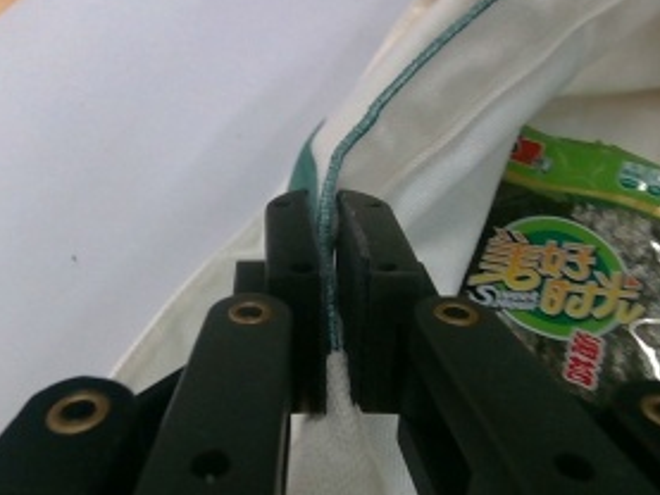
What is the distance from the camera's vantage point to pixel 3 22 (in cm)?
26.0

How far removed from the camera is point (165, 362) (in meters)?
0.197

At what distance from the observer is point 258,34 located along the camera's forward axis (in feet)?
0.878

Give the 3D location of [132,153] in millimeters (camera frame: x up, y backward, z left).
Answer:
(44, -233, 92)

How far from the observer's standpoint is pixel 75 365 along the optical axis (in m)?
0.194

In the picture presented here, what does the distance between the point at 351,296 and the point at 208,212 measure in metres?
0.144

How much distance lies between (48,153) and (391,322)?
0.211m

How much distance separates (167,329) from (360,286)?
0.137 m

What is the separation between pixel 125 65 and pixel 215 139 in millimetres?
67

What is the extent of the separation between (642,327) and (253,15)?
0.229 meters

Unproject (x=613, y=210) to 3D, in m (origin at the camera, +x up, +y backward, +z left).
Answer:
(0.015, -0.212, -0.111)

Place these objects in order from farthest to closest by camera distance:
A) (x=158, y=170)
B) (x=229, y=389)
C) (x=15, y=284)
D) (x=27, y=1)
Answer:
1. (x=27, y=1)
2. (x=158, y=170)
3. (x=15, y=284)
4. (x=229, y=389)

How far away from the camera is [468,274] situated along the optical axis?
0.660 ft

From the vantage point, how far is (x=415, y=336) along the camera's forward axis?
7.5cm

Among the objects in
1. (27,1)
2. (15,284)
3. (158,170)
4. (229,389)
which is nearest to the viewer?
(229,389)

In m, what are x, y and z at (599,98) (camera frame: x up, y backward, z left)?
(0.070, -0.251, -0.125)

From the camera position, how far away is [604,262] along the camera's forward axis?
0.667ft

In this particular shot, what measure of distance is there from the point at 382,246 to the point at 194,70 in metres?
0.201

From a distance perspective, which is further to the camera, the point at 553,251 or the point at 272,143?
the point at 272,143

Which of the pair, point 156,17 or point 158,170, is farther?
point 156,17

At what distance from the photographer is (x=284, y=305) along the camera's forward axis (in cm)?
7.9

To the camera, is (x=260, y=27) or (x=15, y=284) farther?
(x=260, y=27)

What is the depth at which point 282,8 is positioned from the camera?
0.276 meters
